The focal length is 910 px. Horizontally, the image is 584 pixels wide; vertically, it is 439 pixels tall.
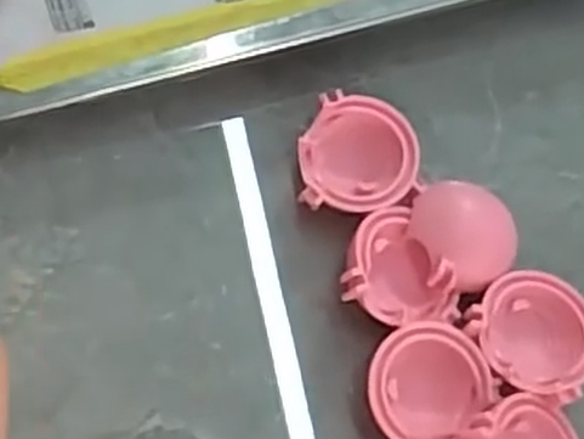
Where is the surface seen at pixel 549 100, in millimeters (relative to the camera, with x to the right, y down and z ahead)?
(71, -33, 252)

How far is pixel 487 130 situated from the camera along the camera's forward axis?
9.69 inches

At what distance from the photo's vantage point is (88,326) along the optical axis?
221 millimetres

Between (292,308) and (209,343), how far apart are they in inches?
0.94

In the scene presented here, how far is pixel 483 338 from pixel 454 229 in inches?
1.06

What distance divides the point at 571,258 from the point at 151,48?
121mm

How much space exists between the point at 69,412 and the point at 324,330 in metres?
0.065

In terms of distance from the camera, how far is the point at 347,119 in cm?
23.1

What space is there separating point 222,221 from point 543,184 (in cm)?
8.7

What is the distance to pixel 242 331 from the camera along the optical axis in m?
0.225

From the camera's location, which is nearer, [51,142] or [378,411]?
[378,411]

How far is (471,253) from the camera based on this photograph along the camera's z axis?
0.223 meters

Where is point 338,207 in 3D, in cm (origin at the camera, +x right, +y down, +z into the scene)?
(1.1, -0.3, 22.3)

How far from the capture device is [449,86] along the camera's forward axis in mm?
247

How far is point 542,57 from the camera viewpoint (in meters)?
0.254

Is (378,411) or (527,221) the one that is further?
(527,221)

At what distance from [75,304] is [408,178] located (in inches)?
3.45

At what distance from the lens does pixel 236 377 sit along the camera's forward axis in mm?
222

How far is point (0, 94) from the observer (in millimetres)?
212

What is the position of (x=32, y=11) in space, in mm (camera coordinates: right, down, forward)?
(-69, -55, 239)

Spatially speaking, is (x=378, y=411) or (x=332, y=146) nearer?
(x=378, y=411)
